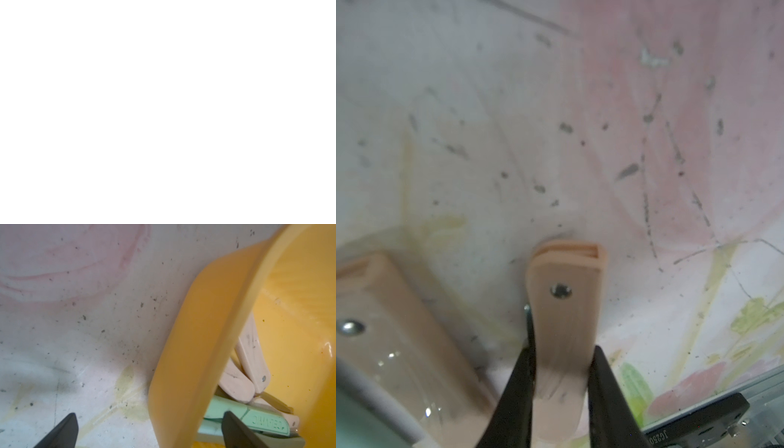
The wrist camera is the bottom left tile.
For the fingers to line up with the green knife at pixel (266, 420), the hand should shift 108 mm to the right.
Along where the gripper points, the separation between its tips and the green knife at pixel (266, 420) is 38 mm.
